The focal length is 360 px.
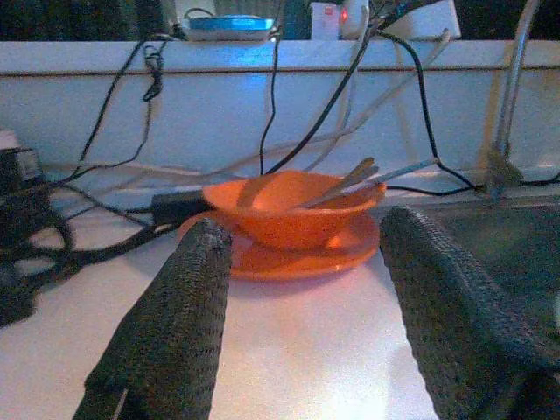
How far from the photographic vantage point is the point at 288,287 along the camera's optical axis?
317mm

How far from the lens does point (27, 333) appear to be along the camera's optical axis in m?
0.276

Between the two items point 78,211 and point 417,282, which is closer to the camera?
point 417,282

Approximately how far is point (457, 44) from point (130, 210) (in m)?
0.526

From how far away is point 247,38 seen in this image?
46.0 cm

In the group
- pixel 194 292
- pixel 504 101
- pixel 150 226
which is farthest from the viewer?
pixel 504 101

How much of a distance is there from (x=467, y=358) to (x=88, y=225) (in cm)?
51.0

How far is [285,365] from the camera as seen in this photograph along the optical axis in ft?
0.757

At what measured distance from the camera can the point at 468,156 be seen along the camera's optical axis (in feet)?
1.942

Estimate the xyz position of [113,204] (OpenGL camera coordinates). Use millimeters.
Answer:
(-245, 14, -510)

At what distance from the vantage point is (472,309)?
2.46 inches

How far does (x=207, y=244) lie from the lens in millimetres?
87

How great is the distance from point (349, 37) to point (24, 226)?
506 mm

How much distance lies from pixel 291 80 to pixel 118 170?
279 mm

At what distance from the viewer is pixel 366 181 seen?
1.359ft

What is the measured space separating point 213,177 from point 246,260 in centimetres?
20.8

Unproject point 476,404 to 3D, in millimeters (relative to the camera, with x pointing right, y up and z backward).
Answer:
(33, -33, -61)

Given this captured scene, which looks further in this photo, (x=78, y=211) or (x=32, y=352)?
(x=78, y=211)

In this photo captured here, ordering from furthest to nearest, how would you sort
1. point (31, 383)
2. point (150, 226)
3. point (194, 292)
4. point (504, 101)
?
point (504, 101), point (150, 226), point (31, 383), point (194, 292)

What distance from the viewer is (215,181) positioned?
530mm

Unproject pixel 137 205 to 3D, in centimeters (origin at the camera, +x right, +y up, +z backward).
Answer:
(-21.0, 1.2, -51.3)

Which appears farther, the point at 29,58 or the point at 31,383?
the point at 29,58

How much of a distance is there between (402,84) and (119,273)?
46.6 centimetres
